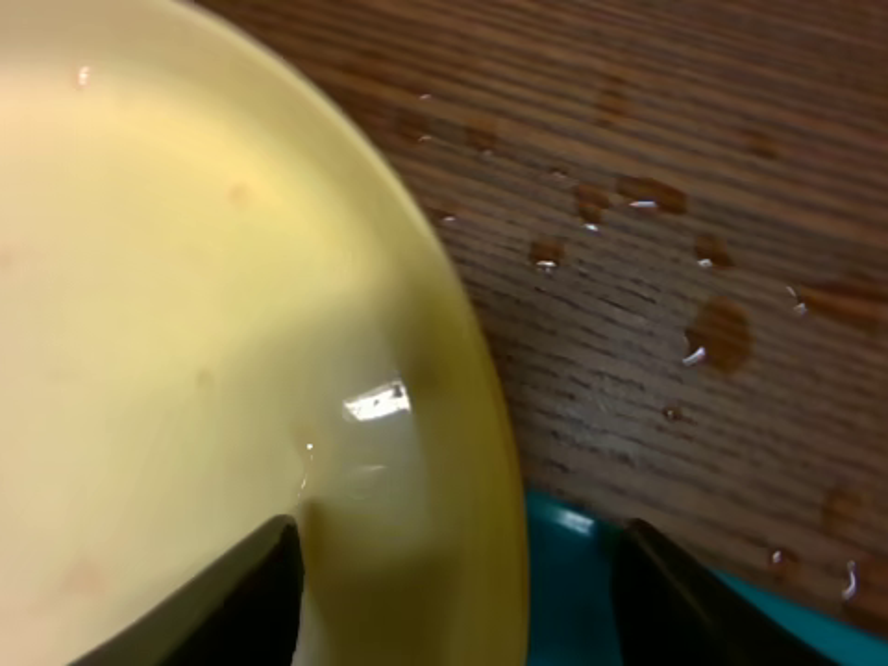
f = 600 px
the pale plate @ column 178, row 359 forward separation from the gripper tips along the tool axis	1.0 in
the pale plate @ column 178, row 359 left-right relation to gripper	left
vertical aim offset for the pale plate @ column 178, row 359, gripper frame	up by 0.8 in
